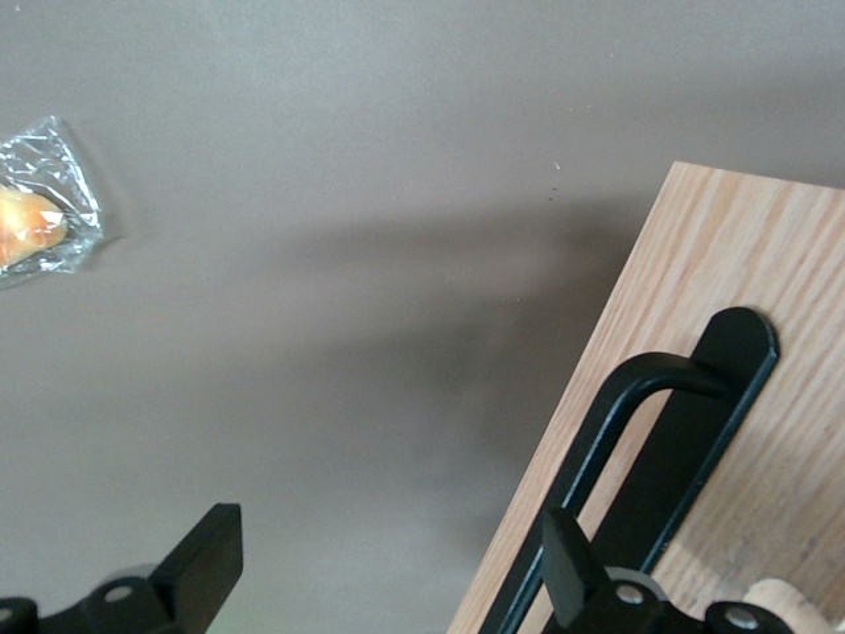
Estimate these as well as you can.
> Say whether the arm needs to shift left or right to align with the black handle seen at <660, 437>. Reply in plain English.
In this image, the black handle seen at <660, 437> sits on the gripper's right.
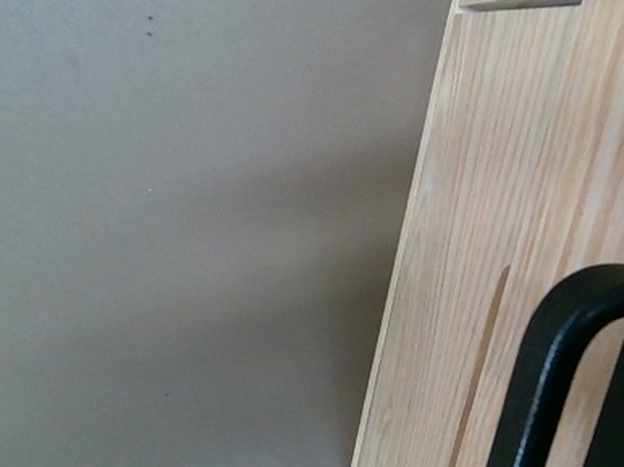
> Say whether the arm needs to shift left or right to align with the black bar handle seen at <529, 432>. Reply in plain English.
In this image, the black bar handle seen at <529, 432> sits on the gripper's right.
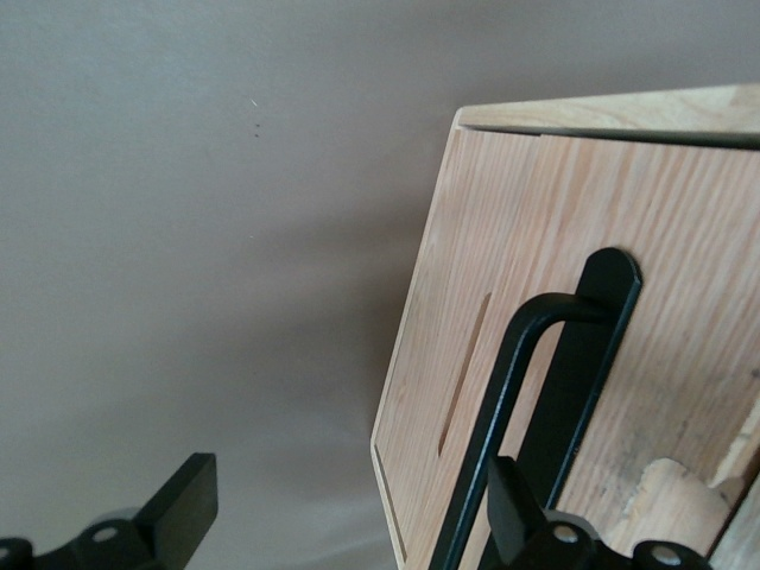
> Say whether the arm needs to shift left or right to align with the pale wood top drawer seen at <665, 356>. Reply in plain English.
In this image, the pale wood top drawer seen at <665, 356> sits on the gripper's right.
